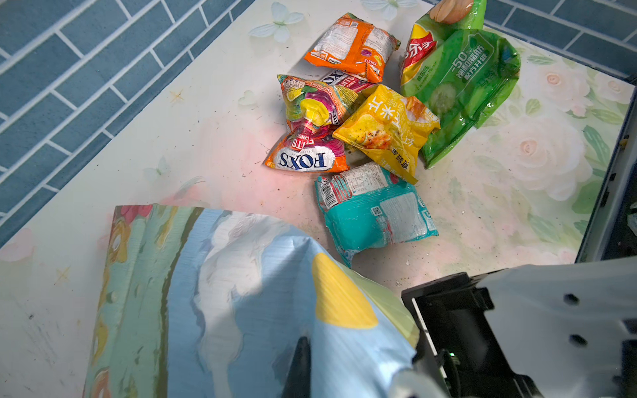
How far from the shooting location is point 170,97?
0.423m

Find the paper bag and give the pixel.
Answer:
(206, 293)

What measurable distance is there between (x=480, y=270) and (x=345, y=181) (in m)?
0.220

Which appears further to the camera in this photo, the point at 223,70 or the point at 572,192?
the point at 223,70

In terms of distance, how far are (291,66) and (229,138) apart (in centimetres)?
18.2

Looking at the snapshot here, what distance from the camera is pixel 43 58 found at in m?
0.304

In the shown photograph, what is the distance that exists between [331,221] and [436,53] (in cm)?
26.0

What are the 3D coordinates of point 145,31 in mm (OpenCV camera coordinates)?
(-278, -296, 380)

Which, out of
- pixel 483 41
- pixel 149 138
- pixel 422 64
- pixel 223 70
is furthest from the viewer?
pixel 223 70

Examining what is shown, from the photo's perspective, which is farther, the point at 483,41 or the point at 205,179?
the point at 205,179

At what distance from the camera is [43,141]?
0.347 meters

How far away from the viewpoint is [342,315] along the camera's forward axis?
0.079 metres

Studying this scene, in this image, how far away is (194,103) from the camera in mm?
416

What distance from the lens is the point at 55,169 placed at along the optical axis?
37.8cm

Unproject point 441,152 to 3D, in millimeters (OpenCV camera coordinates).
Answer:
(200, -93, 339)

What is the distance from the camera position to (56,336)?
1.019 feet

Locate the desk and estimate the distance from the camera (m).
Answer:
(206, 138), 0.393 m

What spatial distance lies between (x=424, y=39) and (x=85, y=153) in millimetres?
587

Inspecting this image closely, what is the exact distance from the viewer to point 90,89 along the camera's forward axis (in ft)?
1.181
